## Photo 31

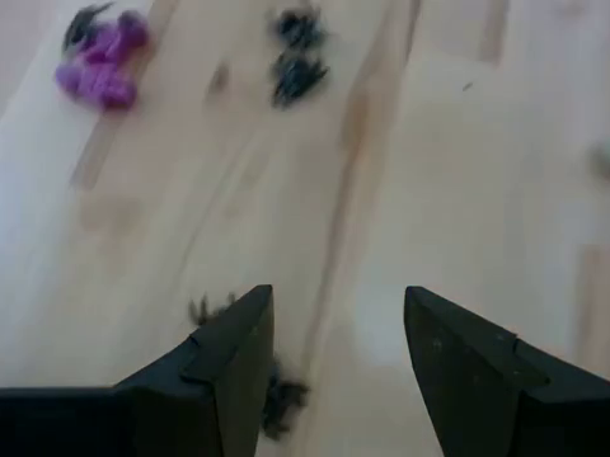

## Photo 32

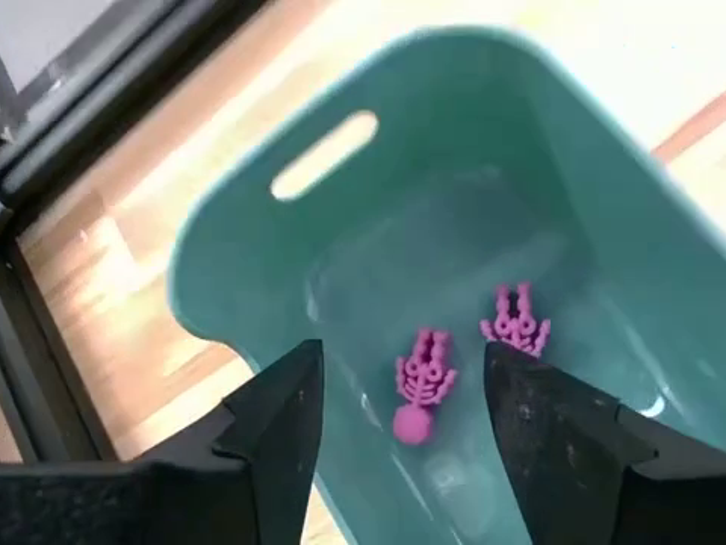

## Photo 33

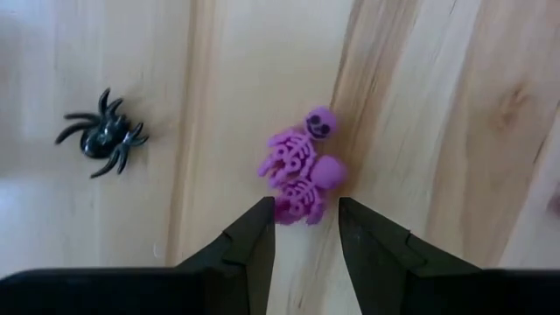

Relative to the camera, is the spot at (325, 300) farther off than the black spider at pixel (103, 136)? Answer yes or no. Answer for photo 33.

yes

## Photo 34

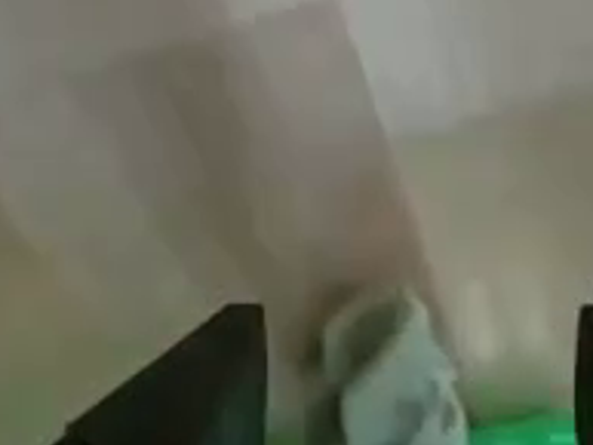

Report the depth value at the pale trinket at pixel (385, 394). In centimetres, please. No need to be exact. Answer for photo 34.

13

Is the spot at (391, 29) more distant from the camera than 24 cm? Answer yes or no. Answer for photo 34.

no

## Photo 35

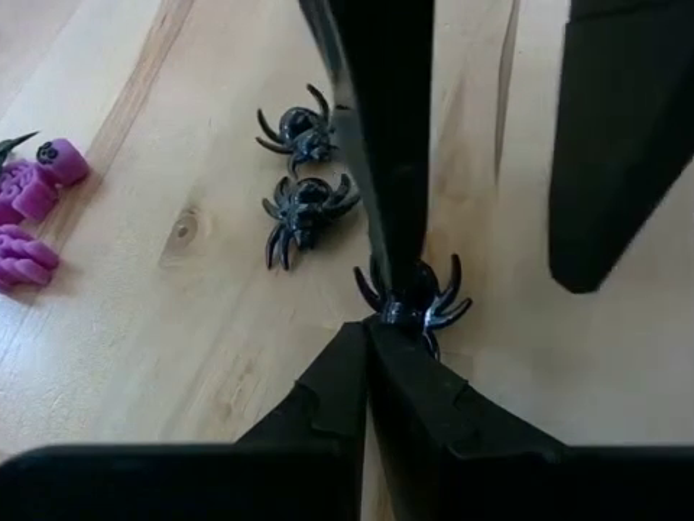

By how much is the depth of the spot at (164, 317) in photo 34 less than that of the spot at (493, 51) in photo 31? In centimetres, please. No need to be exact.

7

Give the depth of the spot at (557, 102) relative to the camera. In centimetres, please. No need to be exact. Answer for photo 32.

10

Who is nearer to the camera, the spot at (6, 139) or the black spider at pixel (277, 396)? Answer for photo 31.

black spider at pixel (277, 396)

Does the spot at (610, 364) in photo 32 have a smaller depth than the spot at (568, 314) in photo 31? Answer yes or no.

yes

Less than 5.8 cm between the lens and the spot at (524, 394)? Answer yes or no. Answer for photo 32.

no

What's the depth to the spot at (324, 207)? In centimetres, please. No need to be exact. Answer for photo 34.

11

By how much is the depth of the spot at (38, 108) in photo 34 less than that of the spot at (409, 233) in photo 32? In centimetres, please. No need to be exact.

6

